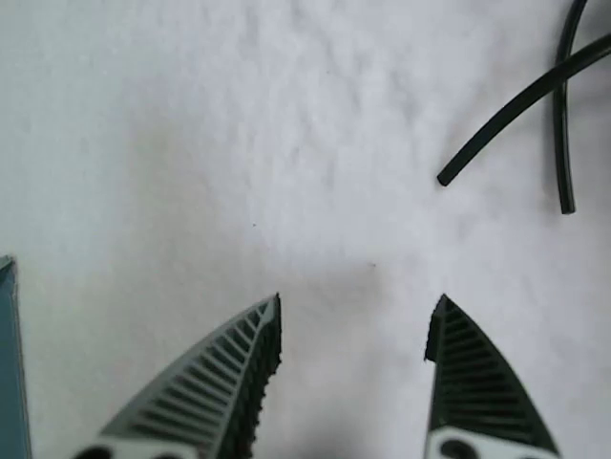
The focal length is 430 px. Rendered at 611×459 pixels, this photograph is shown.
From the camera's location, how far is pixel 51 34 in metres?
0.179

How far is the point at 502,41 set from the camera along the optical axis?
13.5cm

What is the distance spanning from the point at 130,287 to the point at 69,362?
4.0cm

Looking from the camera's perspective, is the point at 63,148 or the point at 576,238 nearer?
the point at 576,238

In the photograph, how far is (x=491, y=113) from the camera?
0.443 feet

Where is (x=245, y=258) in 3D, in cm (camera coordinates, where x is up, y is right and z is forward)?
(-1.2, -1.8, 15.4)

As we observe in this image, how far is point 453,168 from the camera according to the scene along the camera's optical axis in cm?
13.0

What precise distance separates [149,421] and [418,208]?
99 mm

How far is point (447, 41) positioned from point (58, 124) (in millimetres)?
151

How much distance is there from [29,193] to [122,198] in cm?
4.5

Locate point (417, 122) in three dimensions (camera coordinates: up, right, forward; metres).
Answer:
(0.033, 0.039, 0.141)

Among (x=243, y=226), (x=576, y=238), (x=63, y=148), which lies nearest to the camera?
(x=576, y=238)

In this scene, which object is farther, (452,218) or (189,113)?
(189,113)

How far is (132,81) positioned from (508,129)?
13.6cm

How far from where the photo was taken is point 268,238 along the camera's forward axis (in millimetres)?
152

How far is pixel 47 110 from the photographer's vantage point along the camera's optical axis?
17.9cm

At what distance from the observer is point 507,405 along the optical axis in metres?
0.082

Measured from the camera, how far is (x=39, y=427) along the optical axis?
174 millimetres

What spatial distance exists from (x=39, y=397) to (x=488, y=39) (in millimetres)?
209

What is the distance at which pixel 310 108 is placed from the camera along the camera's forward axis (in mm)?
150

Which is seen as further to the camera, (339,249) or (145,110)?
(145,110)

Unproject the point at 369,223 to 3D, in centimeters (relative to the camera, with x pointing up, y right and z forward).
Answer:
(0.0, 2.4, 14.3)

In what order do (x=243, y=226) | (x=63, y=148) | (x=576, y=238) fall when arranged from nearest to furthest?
(x=576, y=238), (x=243, y=226), (x=63, y=148)
